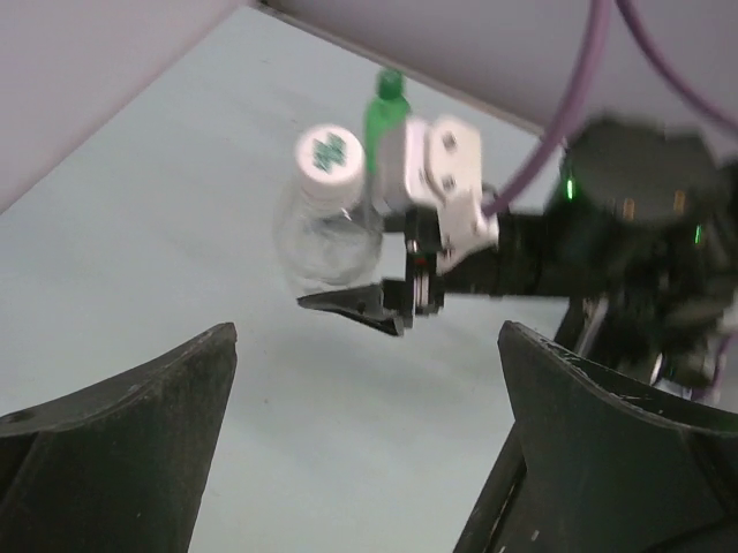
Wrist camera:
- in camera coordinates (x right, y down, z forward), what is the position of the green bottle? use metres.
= (0.018, -0.199, 0.523)
